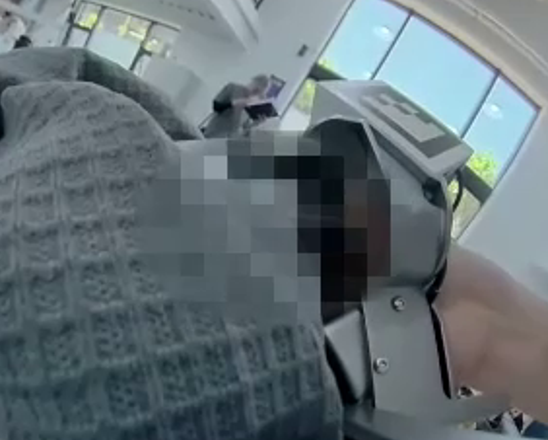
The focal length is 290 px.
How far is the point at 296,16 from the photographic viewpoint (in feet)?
15.489

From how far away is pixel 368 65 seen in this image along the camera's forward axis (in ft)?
16.013

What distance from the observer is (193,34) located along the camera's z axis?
4878 mm

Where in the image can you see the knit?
(86, 378)

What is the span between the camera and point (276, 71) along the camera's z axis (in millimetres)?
4864

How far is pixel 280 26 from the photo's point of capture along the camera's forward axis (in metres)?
4.758

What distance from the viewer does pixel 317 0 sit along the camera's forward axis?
467.5cm

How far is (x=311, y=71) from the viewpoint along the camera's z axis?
4.936 metres
